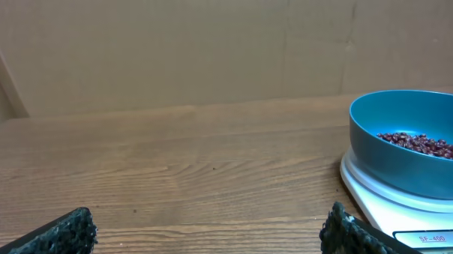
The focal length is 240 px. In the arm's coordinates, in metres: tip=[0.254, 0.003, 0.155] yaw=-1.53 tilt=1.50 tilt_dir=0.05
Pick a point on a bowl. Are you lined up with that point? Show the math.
Bowl: at (413, 112)
Where the gripper would land if it went straight down: below the picture
Offset right in the picture ≈ 0.275 m
Offset up in the picture ≈ 0.246 m
Picture right, in the arm's axes = (cos(yaw), sin(yaw)) = (cos(-1.53), sin(-1.53)) = (0.041, -0.999)
Picture up, in the arm's axes = (-sin(yaw), cos(yaw)) = (0.999, 0.041)
Move = offset right * picture right + offset up * picture up = 0.275 * (0.041, -0.999) + 0.246 * (0.999, 0.041) = (0.257, -0.265) m
Target = tip + move = (0.254, 0.003) + (0.257, -0.265) = (0.511, -0.262) m
Distance to move = sqrt(0.257^2 + (-0.265)^2) = 0.369 m
Lined up (within 0.02 m)? 0.369 >= 0.02, so no
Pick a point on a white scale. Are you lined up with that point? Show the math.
White scale: at (417, 223)
Where the gripper would land if it went straight down: below the picture
Offset right in the picture ≈ 0.200 m
Offset up in the picture ≈ 0.104 m
Picture right, in the arm's axes = (cos(yaw), sin(yaw)) = (cos(-1.53), sin(-1.53)) = (0.041, -0.999)
Picture up, in the arm's axes = (-sin(yaw), cos(yaw)) = (0.999, 0.041)
Move = offset right * picture right + offset up * picture up = 0.200 * (0.041, -0.999) + 0.104 * (0.999, 0.041) = (0.112, -0.196) m
Target = tip + move = (0.254, 0.003) + (0.112, -0.196) = (0.366, -0.193) m
Distance to move = sqrt(0.112^2 + (-0.196)^2) = 0.226 m
Lined up (within 0.02 m)? 0.226 >= 0.02, so no
